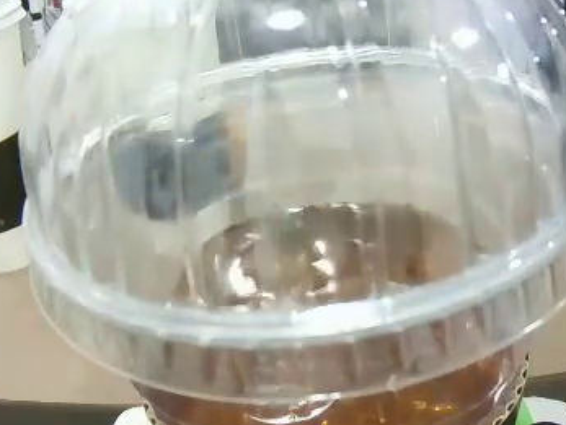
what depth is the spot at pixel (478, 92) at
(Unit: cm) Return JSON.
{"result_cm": 7.4}
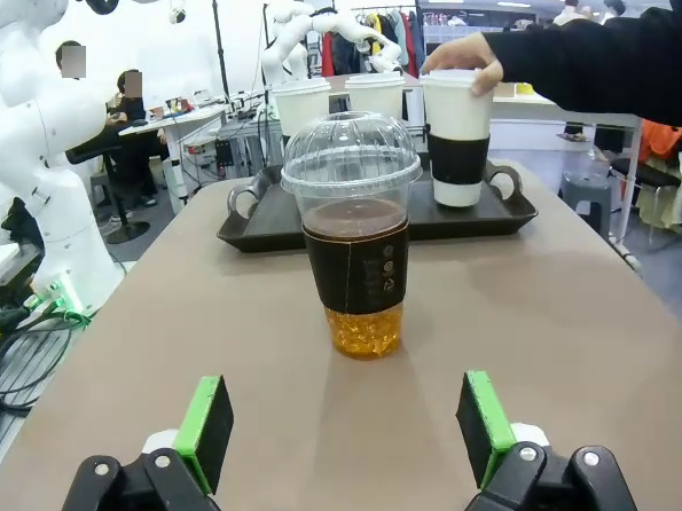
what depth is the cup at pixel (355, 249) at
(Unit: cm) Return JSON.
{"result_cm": 25.6}
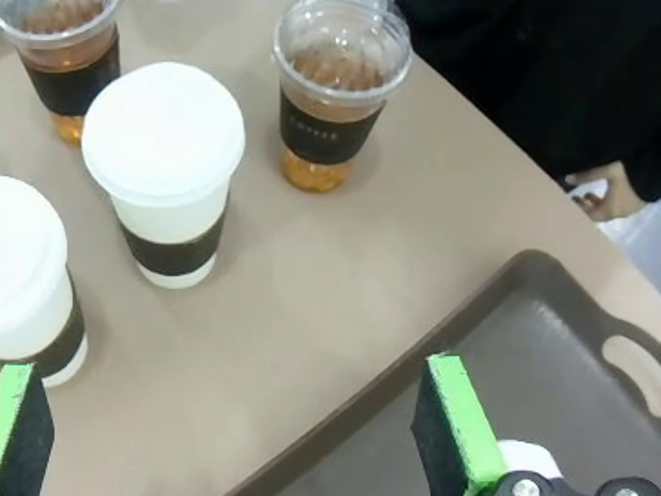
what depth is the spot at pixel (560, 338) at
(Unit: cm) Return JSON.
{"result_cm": 50.2}
